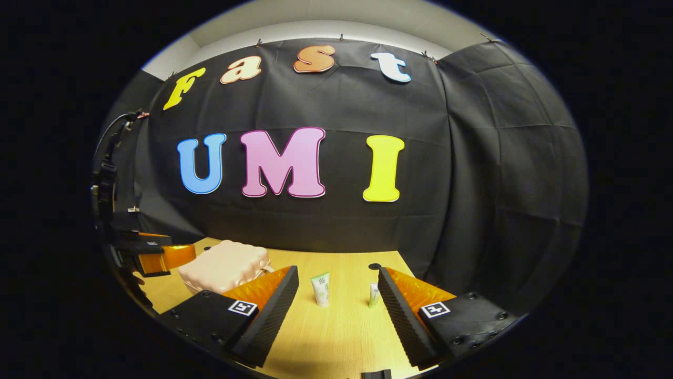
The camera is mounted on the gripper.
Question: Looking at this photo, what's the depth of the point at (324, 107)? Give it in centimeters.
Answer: It's 61.2 cm away.

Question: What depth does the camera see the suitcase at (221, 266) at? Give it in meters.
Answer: 0.341 m or so.

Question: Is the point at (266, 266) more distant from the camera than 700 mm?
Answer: Nope.

